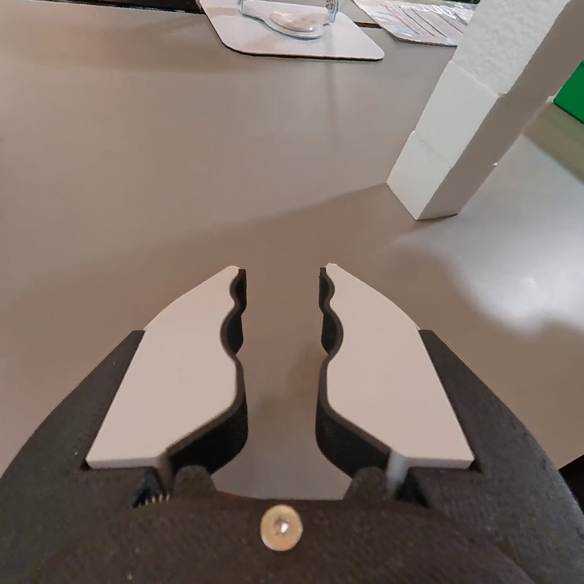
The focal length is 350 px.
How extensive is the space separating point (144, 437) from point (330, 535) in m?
0.038

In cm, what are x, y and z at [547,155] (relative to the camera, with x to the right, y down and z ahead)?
(29.1, -15.6, 40.2)

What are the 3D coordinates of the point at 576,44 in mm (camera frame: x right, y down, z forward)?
(156, -136, 194)

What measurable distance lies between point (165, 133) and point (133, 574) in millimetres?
306

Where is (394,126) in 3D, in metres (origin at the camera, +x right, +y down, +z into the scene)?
(0.108, -0.177, 0.372)

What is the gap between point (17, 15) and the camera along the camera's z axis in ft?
1.145

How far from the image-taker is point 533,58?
0.616ft

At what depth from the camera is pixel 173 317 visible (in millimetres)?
97

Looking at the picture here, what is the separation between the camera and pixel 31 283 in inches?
7.31

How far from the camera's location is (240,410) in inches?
2.88

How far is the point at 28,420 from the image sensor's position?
0.489 ft

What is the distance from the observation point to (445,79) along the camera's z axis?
0.762ft

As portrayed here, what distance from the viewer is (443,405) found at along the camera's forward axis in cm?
7.3

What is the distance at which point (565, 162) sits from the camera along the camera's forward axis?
15.75 inches
